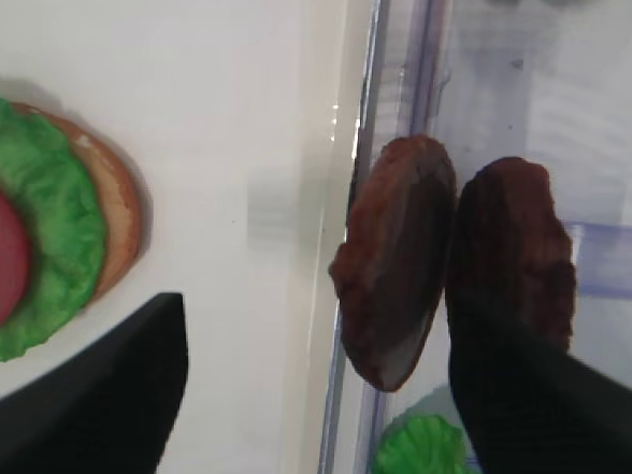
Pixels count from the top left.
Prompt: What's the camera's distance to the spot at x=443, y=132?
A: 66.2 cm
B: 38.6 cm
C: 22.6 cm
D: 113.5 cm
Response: C

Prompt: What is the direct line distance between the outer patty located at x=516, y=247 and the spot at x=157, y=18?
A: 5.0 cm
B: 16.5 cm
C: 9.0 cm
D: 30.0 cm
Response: B

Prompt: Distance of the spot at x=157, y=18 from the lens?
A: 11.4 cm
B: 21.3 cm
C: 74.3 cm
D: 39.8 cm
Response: B

